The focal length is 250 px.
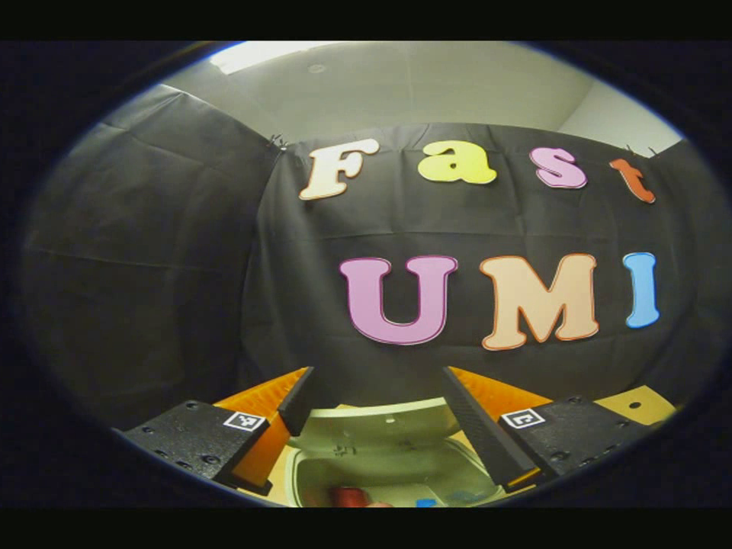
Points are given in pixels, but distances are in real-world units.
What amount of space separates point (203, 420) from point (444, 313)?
1.913 feet

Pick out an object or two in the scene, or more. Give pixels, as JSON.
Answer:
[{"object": "open bin", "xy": [388, 469]}]

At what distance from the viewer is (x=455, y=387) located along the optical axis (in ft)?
0.37

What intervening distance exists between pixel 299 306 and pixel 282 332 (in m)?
0.12

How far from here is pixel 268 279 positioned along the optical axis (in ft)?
2.55

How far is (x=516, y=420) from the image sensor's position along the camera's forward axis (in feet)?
0.20

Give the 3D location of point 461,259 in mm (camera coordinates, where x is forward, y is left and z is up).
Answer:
(594, -250, 45)

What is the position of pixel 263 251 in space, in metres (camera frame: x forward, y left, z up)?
(0.801, 0.366, 0.094)

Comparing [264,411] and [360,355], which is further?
[360,355]

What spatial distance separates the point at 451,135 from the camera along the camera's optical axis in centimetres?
73.9

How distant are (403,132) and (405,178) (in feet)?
1.03

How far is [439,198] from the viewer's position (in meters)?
0.67

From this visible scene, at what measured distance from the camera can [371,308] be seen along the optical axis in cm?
64.9

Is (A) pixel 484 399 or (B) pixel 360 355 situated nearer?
(A) pixel 484 399

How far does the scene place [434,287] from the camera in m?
0.60

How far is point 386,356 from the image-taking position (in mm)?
628

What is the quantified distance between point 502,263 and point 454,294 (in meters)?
0.16

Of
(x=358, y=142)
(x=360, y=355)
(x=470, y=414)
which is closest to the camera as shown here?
(x=470, y=414)
